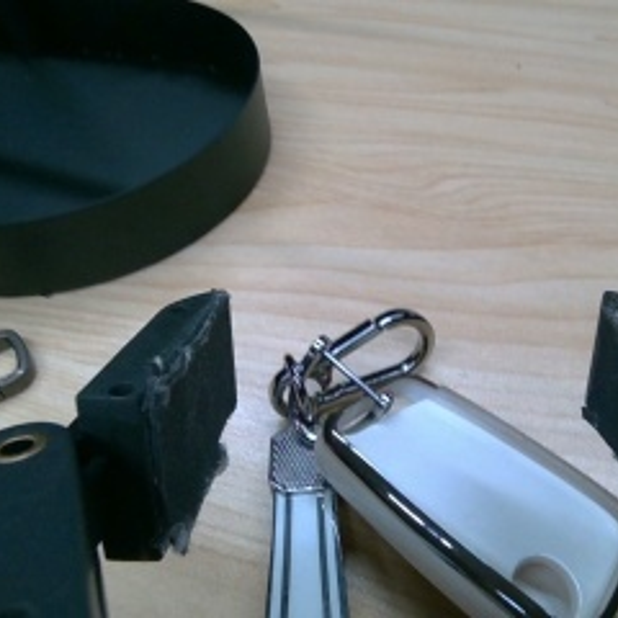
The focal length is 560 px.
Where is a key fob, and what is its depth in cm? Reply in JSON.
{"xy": [518, 534], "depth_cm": 10.6}
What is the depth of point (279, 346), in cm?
16.3
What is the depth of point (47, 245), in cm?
16.3
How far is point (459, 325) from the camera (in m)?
0.17
